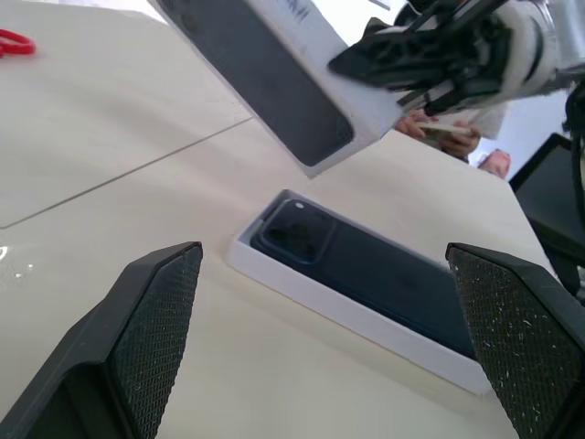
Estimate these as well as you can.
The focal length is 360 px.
**Question:** For pixel (367, 334) and pixel (519, 391), whose distance to the camera is larger?
**Answer:** pixel (367, 334)

**Question:** What's the additional depth of pixel (447, 60) compared with pixel (564, 315), in millimeters? Digits only.
**Answer:** 138

**Question:** Give me the direct distance from pixel (432, 396) to pixel (367, 334). [millimeters] Digits only.
**Answer:** 47

**Question:** How far away from the viewer does pixel (573, 52) sit, in millimeters? Digits only.
**Answer:** 221

**Question:** Work out how far pixel (519, 391) is from pixel (564, 315). [millimeters] Digits only.
**Answer:** 19

**Question:** Find the real distance, not the image one, between pixel (447, 60) and pixel (190, 31). [millimeters] Digits only.
**Answer:** 142

**Question:** Find out if pixel (432, 396) is farther than 120 mm from the camera
Return a boolean.
**Answer:** True

